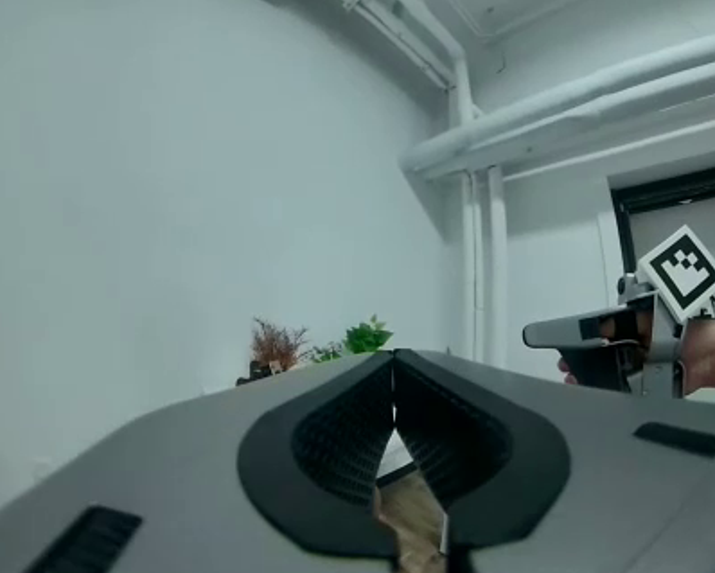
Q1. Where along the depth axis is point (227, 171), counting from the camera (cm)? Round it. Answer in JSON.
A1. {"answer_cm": 98}

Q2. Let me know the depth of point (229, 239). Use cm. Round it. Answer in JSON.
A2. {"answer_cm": 101}

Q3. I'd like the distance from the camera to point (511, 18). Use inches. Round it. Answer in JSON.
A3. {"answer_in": 49}

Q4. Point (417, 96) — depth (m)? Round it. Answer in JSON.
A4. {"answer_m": 1.77}

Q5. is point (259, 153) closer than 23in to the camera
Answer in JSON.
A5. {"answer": false}

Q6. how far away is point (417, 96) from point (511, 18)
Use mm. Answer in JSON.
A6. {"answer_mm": 1027}

